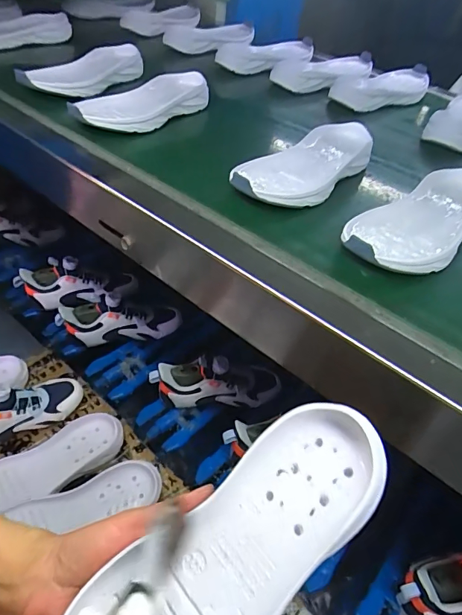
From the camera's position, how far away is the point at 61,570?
10.54 inches

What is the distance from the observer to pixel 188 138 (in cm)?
66.3

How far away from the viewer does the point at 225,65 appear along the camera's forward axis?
779 millimetres

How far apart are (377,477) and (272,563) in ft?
0.261

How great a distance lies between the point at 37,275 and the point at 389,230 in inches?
26.25

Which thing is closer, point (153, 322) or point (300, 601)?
point (300, 601)

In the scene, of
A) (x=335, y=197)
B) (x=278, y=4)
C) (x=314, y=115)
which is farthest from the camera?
(x=278, y=4)

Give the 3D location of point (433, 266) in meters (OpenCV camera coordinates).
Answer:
(0.184, -0.038, 0.395)

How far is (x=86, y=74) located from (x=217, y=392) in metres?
0.527

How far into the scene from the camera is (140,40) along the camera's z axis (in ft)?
2.983

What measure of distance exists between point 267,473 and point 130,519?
3.76 inches

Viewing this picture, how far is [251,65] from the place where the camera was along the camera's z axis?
0.777 metres

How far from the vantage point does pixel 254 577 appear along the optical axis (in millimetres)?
252

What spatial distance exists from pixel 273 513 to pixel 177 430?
1.555 feet

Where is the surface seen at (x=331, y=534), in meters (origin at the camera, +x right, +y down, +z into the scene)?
(0.058, 0.132, 0.251)

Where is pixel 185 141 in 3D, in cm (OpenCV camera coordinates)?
(-6.8, -25.1, 65.6)

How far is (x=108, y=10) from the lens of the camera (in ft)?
3.055

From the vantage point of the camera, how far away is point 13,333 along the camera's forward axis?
0.825 meters

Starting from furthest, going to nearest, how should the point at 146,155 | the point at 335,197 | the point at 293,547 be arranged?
the point at 146,155 > the point at 335,197 > the point at 293,547

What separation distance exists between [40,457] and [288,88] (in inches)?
27.76

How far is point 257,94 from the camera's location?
2.619 ft

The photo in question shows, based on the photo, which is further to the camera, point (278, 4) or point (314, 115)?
point (278, 4)

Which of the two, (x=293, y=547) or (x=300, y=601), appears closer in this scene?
(x=293, y=547)
